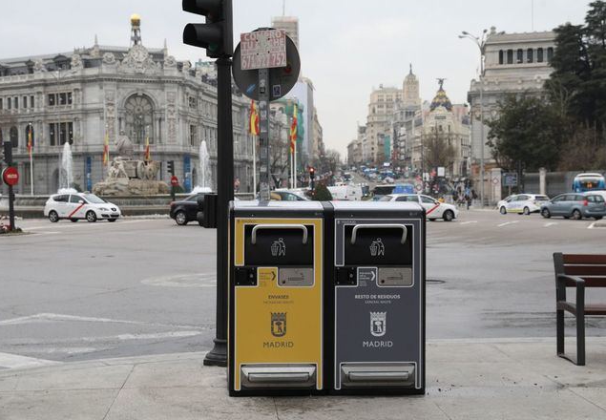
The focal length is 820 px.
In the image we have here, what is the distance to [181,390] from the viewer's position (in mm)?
6541

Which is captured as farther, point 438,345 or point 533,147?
point 533,147

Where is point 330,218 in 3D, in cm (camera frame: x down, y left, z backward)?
(6, -21, -623)

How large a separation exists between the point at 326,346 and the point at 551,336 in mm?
4204

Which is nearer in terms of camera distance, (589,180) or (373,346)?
(373,346)

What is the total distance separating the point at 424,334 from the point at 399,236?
794mm

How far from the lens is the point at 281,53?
7.24 metres

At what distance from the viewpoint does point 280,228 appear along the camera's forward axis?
6.19m

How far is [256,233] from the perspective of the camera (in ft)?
20.4

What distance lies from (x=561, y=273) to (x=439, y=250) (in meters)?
15.2

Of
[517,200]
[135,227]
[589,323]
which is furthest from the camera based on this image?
[517,200]

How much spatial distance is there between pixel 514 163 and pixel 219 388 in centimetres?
7626

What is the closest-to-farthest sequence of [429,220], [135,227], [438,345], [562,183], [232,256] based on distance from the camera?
[232,256] → [438,345] → [135,227] → [429,220] → [562,183]

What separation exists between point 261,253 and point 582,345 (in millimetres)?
3249

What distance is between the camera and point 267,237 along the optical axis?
6248 mm

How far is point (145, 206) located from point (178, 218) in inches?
590

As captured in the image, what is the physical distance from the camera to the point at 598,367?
741cm

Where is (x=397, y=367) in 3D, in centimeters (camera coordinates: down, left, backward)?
(122, -73, -632)

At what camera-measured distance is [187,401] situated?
20.3 feet

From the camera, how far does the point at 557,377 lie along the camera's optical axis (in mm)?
7000

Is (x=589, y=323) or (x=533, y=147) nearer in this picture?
(x=589, y=323)

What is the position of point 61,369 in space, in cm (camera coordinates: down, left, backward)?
(146, 221, -748)

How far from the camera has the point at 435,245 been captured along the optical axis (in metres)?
25.1
